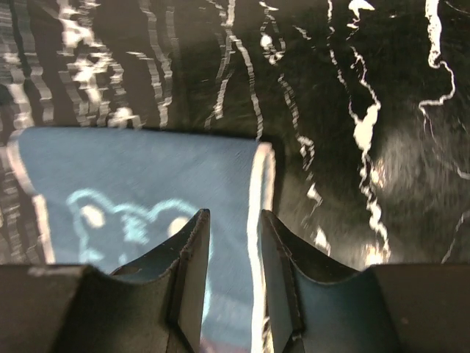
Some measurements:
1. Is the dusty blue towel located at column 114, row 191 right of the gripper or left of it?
left
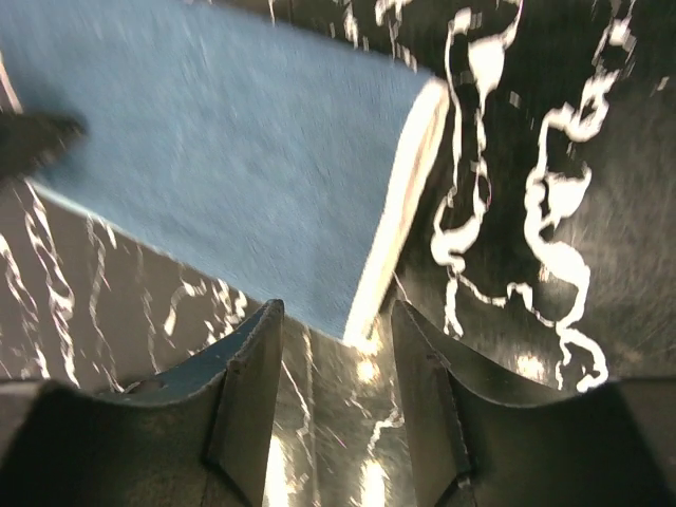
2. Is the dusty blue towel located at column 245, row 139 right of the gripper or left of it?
left
